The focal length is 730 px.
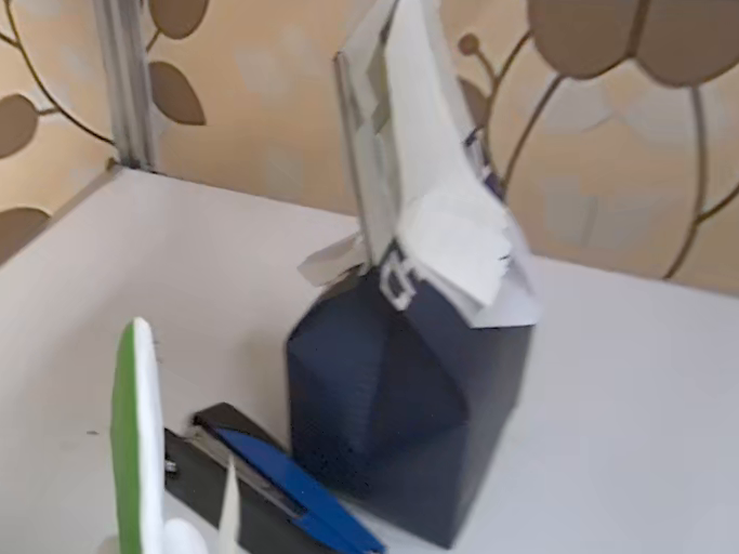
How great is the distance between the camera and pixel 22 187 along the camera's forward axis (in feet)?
2.221

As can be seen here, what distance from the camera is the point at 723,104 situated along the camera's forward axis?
25.42 inches

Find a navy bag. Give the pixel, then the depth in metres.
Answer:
(407, 405), 0.368 metres

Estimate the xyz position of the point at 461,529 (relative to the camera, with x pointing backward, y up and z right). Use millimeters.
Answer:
(-429, -131, 45)

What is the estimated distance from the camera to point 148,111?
32.42 inches

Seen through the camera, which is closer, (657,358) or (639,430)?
(639,430)

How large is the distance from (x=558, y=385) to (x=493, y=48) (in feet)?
0.914

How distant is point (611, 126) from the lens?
678mm

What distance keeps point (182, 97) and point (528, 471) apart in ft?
1.733

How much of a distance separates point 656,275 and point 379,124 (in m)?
0.444

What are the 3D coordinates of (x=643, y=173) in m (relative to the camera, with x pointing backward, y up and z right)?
(-0.687, 0.074, 0.201)

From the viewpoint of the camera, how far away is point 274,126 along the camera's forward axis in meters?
0.780

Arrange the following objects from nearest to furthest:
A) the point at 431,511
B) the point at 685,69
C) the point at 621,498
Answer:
the point at 431,511 < the point at 621,498 < the point at 685,69

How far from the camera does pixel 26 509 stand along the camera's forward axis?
0.418 m

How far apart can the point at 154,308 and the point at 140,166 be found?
0.299 m

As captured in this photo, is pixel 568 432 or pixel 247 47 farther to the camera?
pixel 247 47

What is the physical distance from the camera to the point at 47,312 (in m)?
0.582

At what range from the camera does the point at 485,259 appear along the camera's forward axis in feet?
1.163
